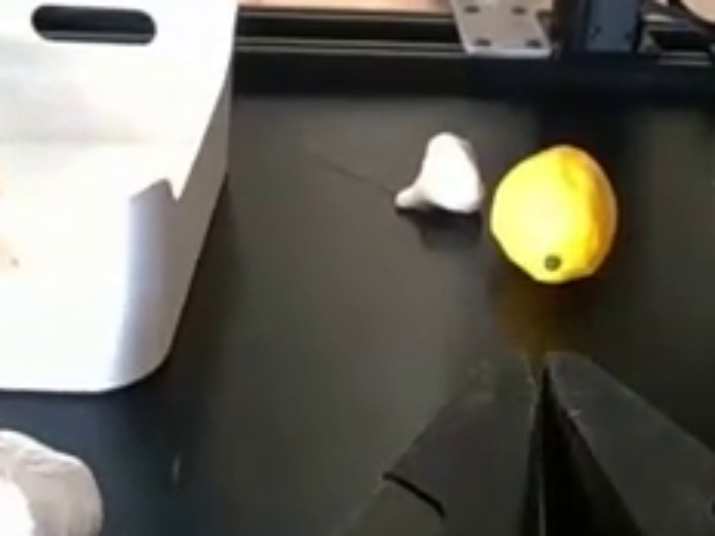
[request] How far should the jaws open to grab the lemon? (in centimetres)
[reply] 5.0 centimetres.
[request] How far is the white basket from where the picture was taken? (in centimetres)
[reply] 47.8 centimetres.
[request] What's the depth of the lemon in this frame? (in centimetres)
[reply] 39.9 centimetres.
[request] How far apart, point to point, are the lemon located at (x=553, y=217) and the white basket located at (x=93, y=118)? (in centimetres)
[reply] 23.1 centimetres.
